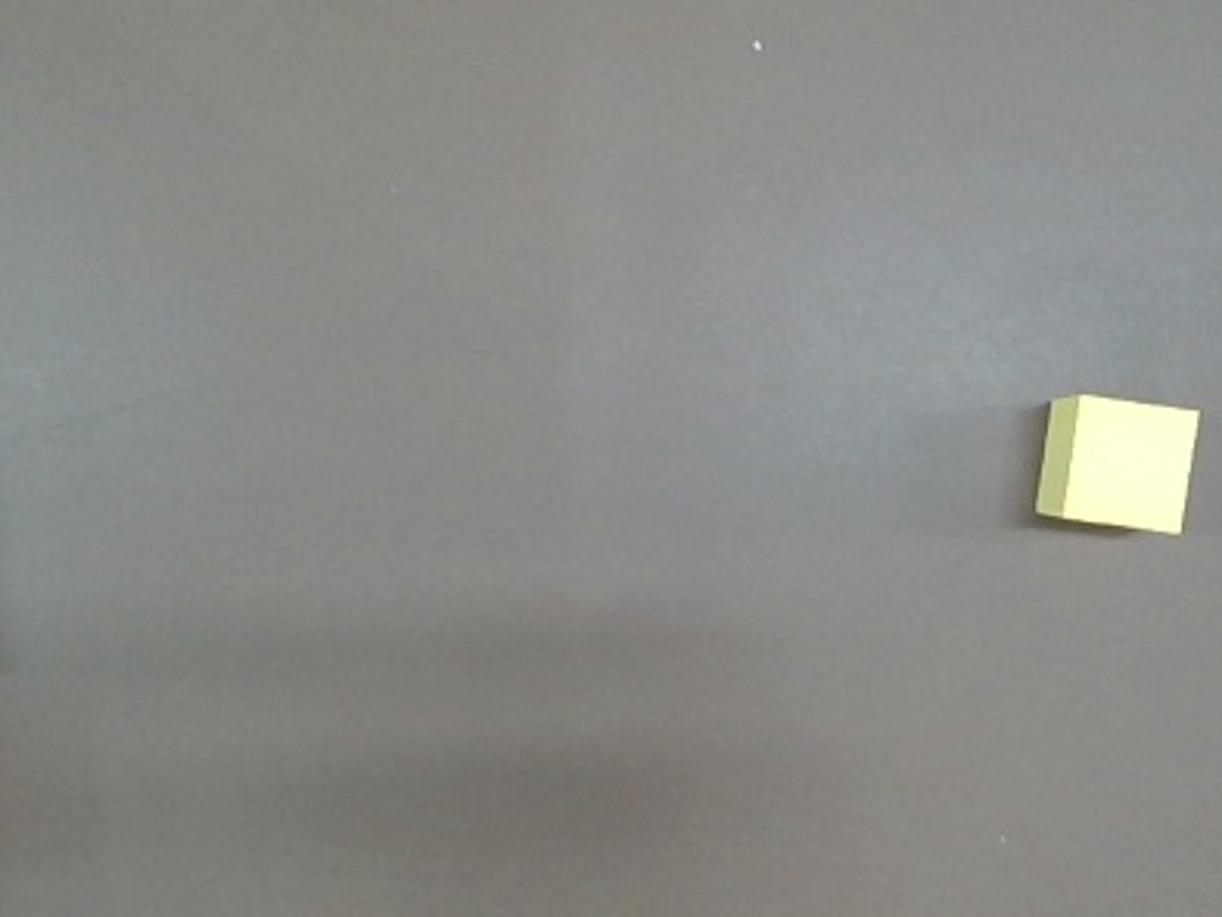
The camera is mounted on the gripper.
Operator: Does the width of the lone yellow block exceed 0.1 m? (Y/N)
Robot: N.
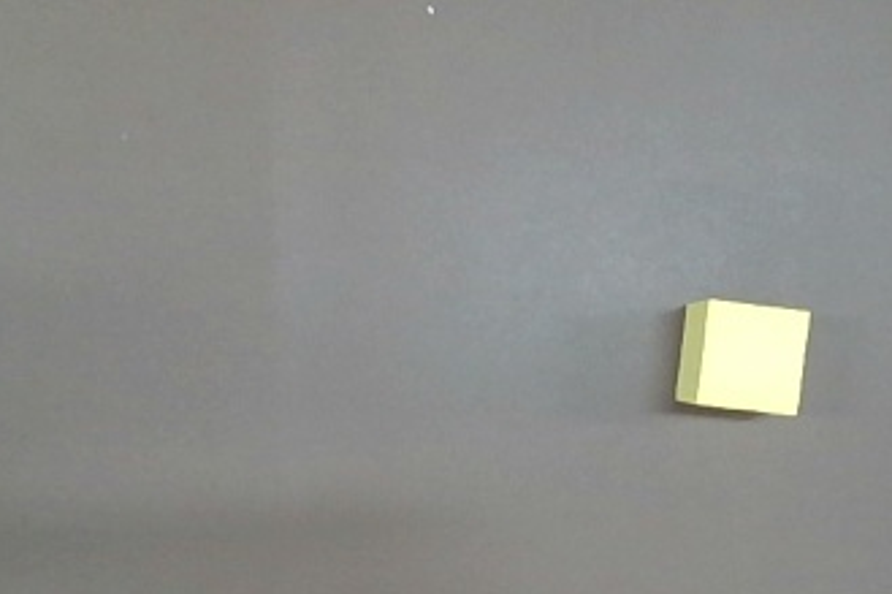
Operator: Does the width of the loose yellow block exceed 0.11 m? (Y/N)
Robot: N.
